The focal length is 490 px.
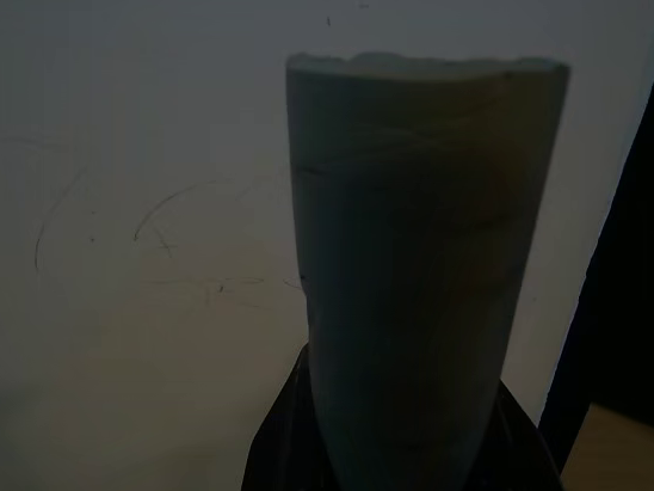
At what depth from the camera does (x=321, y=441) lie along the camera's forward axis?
0.222ft

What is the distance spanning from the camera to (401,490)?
0.213 ft

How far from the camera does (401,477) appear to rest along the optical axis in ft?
0.212

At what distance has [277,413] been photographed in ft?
0.241

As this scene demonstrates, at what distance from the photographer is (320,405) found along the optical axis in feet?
0.231
